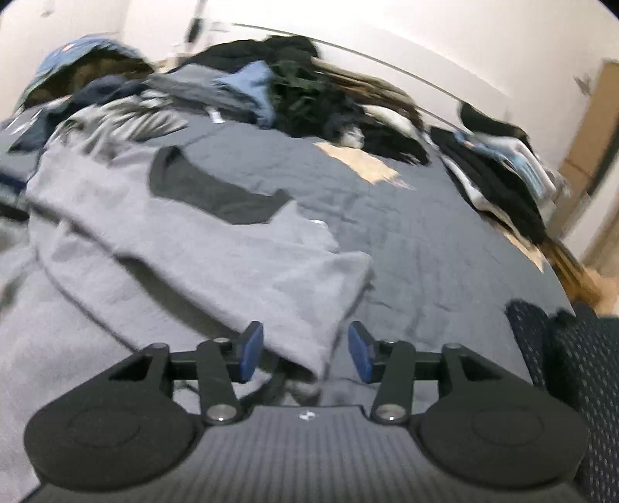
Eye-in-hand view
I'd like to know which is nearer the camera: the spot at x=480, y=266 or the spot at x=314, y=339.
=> spot at x=314, y=339
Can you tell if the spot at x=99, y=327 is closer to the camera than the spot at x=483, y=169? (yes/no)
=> yes
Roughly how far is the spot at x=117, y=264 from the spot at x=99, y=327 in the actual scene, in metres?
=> 0.068
